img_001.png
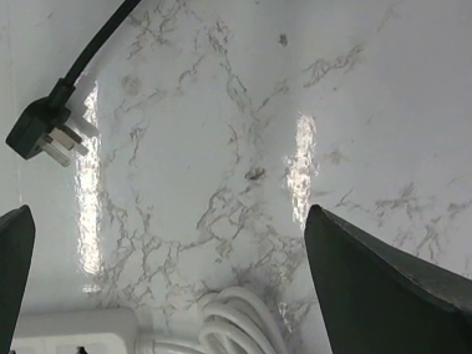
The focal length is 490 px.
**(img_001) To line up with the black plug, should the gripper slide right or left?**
left

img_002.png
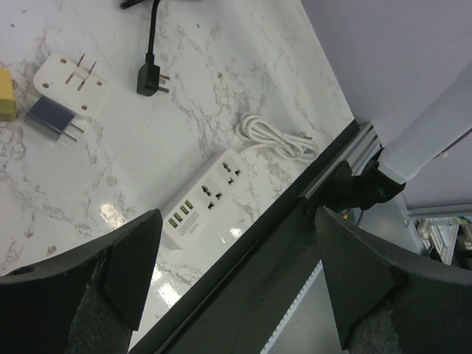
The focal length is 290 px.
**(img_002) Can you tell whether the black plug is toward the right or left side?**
left

